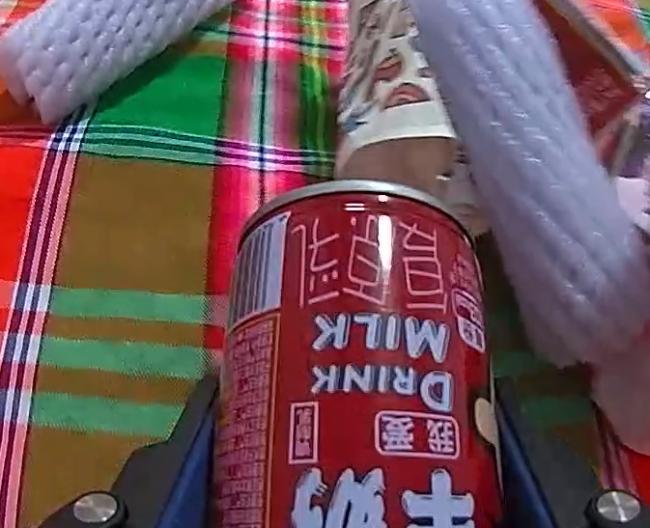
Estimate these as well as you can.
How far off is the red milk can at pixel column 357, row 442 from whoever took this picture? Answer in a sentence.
Relative to the camera, the red milk can at pixel column 357, row 442 sits at a depth of 8.2 cm.
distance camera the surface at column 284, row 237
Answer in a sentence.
The depth of the surface at column 284, row 237 is 10.3 cm.
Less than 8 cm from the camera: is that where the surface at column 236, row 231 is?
No
